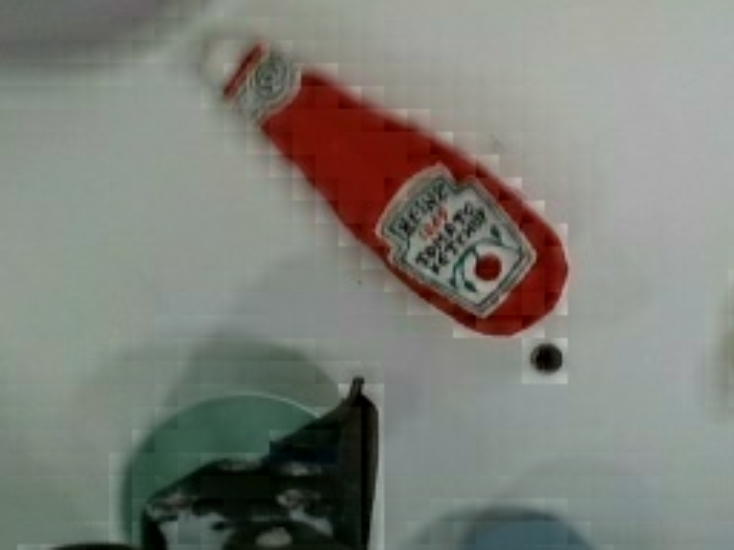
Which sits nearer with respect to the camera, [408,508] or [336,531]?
[336,531]

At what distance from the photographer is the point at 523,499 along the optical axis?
0.454 m

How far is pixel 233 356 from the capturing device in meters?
0.468

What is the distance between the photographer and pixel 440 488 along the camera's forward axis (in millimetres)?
455

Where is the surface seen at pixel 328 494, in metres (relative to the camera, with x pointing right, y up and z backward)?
(-0.005, -0.029, -0.117)

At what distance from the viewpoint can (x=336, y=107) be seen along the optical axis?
0.436m

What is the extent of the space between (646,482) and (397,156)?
21.1cm

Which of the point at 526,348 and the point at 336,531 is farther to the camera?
the point at 526,348

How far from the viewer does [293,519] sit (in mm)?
107

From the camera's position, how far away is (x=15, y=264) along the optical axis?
17.77 inches

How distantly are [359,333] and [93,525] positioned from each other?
6.62 inches

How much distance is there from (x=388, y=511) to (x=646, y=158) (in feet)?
0.757

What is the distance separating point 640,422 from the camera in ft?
1.482

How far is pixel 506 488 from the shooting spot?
1.489 ft

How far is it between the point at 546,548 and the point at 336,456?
0.352 metres

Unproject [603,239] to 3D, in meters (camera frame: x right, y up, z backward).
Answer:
(0.126, 0.019, -0.466)

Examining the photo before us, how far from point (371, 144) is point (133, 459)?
204 mm

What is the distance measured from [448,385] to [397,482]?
56mm

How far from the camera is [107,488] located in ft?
1.528

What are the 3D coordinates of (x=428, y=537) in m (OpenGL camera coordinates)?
(0.032, -0.135, -0.457)
